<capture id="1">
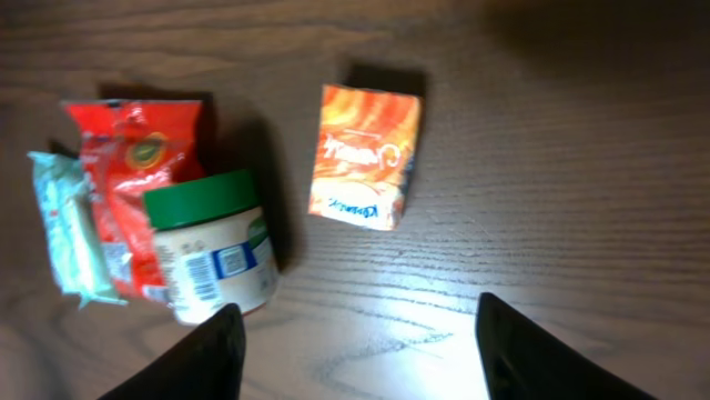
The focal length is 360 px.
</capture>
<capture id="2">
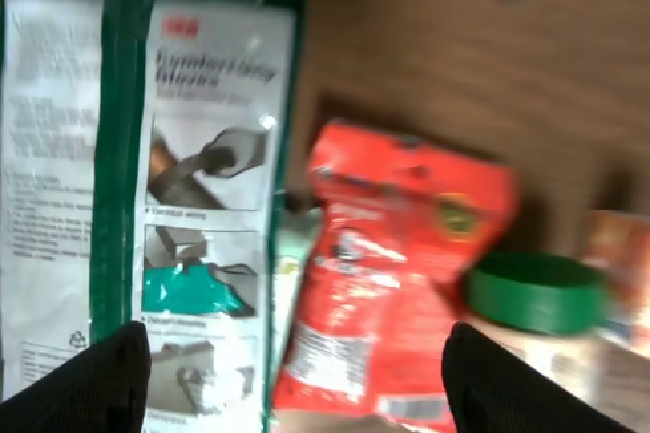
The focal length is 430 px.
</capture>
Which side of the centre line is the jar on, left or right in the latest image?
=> right
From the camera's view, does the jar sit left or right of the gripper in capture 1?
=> left
